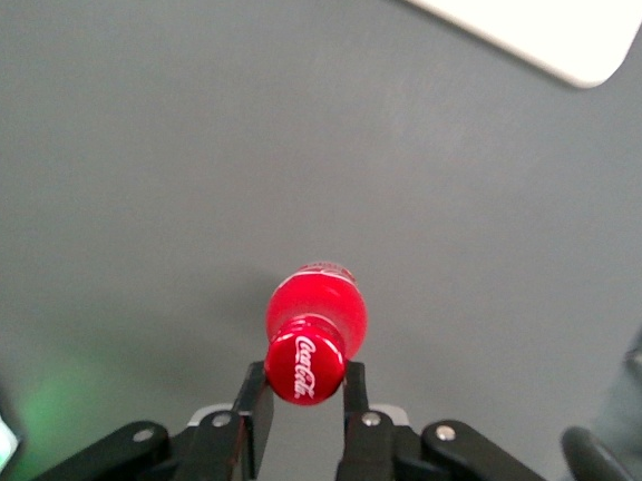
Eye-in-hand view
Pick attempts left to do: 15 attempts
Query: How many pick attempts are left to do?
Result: 15 attempts
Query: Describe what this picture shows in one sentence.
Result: A black two-fingered gripper is reaching toward a small red bottle on a plain grey surface, with part of a white object at the top right.
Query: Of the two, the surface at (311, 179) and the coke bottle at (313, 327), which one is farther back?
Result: the surface at (311, 179)
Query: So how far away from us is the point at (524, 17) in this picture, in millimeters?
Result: 440 millimetres
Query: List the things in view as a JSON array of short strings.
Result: ["red bottle", "black gripper fingers", "grey surface", "white object with a rounded corner", "dark curved object at the lower right", "bright object at the lower left edge"]
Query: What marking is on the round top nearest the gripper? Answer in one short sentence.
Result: It has the Coca-Cola name in white script.
